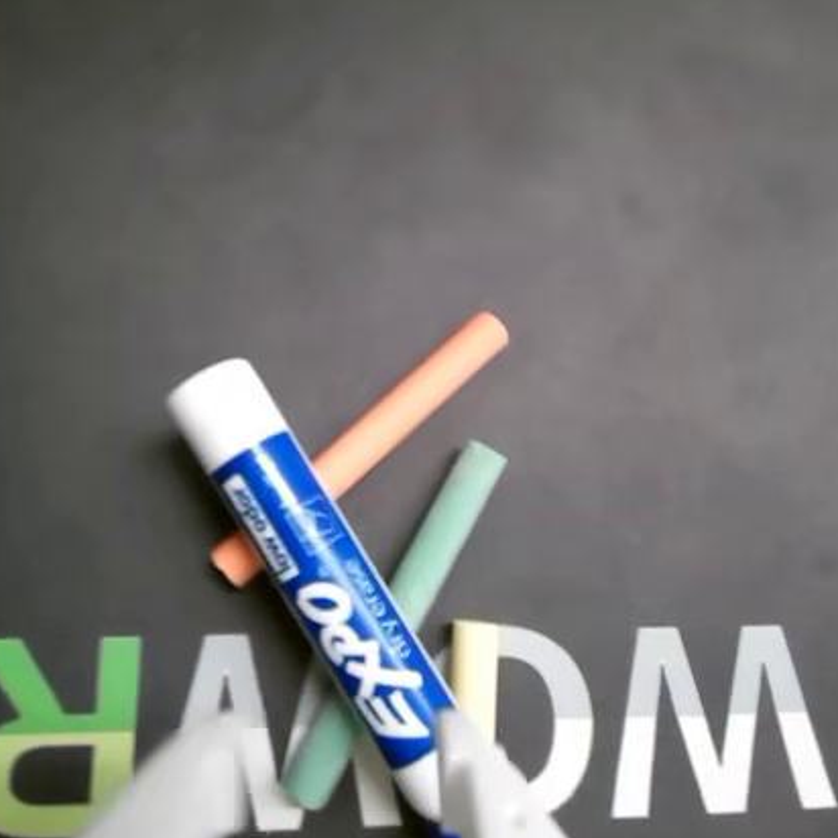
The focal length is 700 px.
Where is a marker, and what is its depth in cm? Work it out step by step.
Location: (226, 413)
Opposite edges: (291, 611), (371, 563)
Size in the image = sqrt((371 - 291)^2 + (611 - 563)^2) = 93 px
True size ≈ 1.7 cm
Depth = focal length * true size / size in the image = 700 * 1.7 / 93 = 12.8 cm
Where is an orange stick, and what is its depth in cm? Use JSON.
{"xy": [411, 401], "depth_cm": 15.4}
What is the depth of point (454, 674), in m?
0.148
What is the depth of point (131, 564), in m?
0.152
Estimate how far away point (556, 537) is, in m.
0.160
